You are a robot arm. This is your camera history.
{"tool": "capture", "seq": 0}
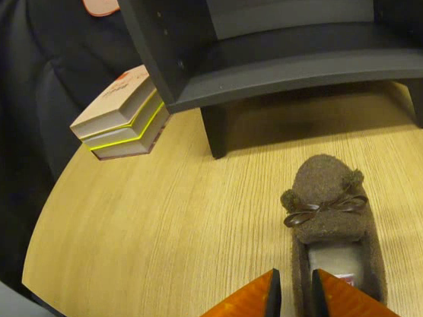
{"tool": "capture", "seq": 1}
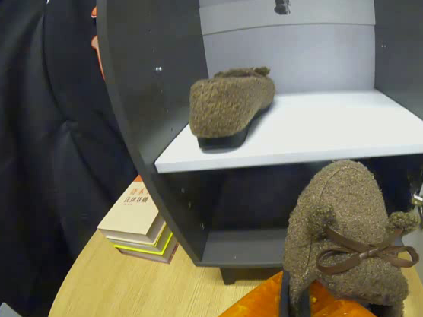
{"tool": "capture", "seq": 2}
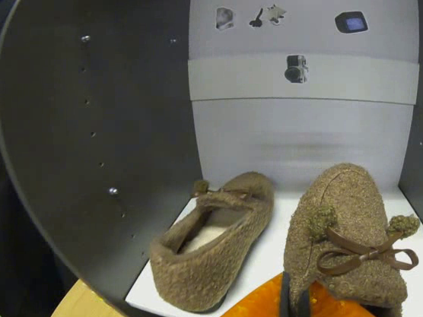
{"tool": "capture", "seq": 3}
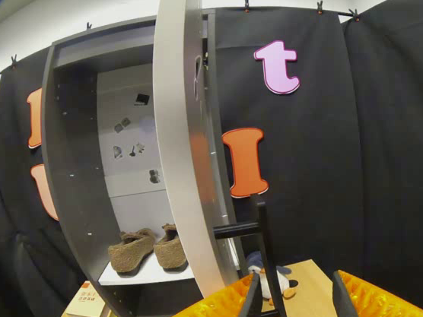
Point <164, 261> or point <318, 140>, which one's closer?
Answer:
point <164, 261>
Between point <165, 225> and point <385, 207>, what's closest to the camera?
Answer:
point <165, 225>
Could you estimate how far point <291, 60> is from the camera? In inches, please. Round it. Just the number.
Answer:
38
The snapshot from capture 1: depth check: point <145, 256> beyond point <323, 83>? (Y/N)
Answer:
Y.
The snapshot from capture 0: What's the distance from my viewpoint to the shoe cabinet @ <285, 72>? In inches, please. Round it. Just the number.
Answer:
10
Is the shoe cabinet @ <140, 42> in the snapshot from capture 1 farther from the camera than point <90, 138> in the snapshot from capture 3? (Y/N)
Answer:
N.
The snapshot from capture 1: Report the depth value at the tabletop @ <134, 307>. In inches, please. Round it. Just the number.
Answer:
16
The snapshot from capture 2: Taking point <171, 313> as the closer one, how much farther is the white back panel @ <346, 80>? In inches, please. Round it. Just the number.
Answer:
4
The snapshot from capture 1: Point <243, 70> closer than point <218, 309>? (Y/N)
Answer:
Y.
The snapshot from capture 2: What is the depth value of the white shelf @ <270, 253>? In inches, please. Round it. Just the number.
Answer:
9
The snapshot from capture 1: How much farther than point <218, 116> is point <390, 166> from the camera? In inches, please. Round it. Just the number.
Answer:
4
